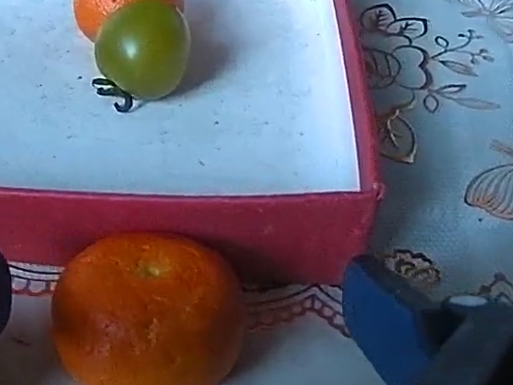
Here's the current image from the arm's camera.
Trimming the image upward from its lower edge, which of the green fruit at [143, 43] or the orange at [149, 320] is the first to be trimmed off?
the orange
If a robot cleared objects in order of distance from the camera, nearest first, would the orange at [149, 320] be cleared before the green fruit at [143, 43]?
yes
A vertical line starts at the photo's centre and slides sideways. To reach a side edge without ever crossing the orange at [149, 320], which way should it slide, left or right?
right
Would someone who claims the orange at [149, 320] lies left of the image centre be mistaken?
no
